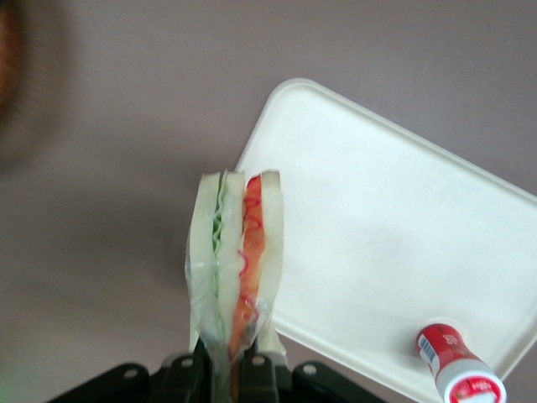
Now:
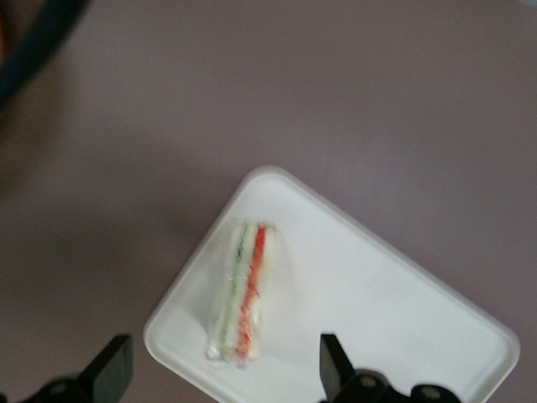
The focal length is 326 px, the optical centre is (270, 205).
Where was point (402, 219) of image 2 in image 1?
[446, 113]
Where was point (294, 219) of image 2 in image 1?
[327, 132]
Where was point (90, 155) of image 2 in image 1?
[113, 100]
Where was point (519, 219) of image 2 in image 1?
out of view
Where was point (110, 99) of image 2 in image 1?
[121, 37]
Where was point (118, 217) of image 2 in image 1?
[151, 159]
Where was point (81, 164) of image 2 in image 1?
[107, 111]
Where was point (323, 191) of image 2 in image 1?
[355, 97]
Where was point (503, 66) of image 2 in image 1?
out of view
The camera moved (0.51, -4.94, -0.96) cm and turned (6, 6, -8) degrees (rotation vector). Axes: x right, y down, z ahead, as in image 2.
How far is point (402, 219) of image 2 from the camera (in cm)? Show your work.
In image 1: (446, 113)
Lens distortion: small
Corrected for the turn = (446, 113) rotated by (-6, -6, 8) degrees = (409, 174)
Shift in y = 174 − 219 = -45 px
Pixels from centre = 174 − 205 = -31 px
Depth = (focal length × move down − pixels from centre × move ahead) / shift = (326 × (-4.94) − (-31) × (-0.96)) / (-45) = (-1610.44 − 29.76) / (-45) = -1640.2 / (-45) = 36.4 cm
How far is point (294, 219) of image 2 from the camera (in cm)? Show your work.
In image 1: (327, 132)
Lens distortion: small
Corrected for the turn = (327, 132) rotated by (-6, -6, 8) degrees = (299, 174)
Shift in y = 174 − 219 = -45 px
Pixels from centre = 174 − 205 = -31 px
Depth = (focal length × move down − pixels from centre × move ahead) / shift = (326 × (-4.94) − (-31) × (-0.96)) / (-45) = (-1610.44 − 29.76) / (-45) = -1640.2 / (-45) = 36.4 cm
